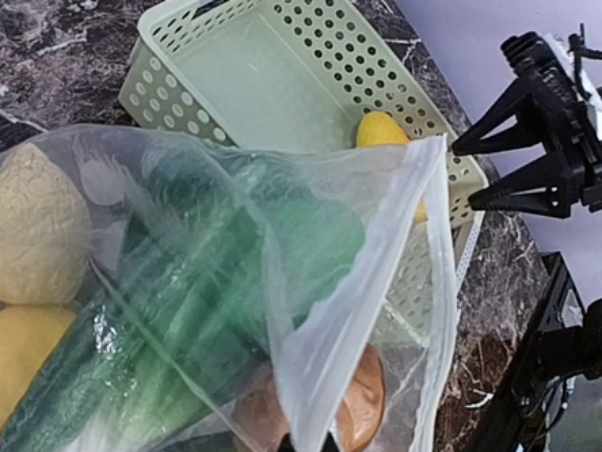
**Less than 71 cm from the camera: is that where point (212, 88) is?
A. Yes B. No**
A. Yes

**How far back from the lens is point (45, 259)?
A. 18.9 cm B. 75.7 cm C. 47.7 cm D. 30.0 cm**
A. 18.9 cm

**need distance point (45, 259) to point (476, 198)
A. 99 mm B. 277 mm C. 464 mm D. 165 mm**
B. 277 mm

